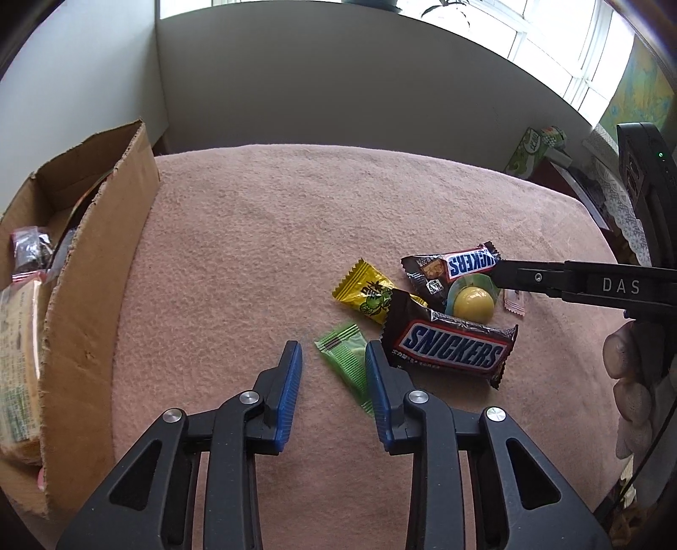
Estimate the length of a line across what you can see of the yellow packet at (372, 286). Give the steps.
True size ≈ 2.5 cm
Opposite edges: (356, 309), (382, 273)
Apparent size = √((382 − 356)² + (309 − 273)²) = 44 px
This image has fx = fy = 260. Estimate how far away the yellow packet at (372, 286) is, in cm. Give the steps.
Distance = focal length × true size / apparent size = 260 × 2.5 / 44 = 14.8 cm
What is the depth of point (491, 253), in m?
0.16
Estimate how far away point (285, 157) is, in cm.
21.4
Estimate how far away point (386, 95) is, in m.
0.53
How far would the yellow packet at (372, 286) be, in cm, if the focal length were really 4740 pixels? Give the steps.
Distance = focal length × true size / apparent size = 4740 × 2.5 / 44 = 269.3 cm
